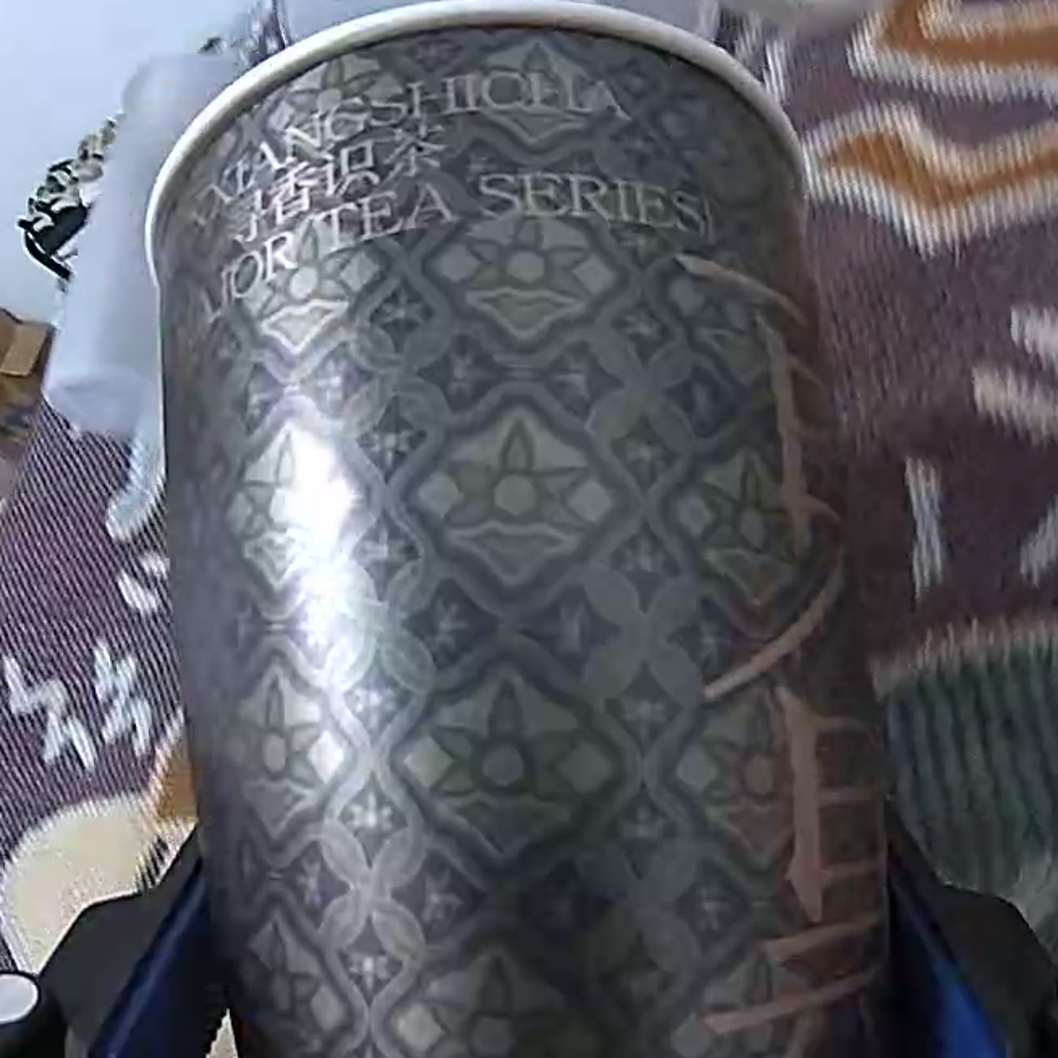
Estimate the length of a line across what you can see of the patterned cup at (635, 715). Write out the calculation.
Actual size ~ 6.6 cm
Edge pixels: (200, 775), (871, 683)
Apparent size = sqrt((871 - 200)**2 + (775 - 683)**2) = 677 px
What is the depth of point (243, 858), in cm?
8.6
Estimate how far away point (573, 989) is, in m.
0.073
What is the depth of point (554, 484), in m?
0.082
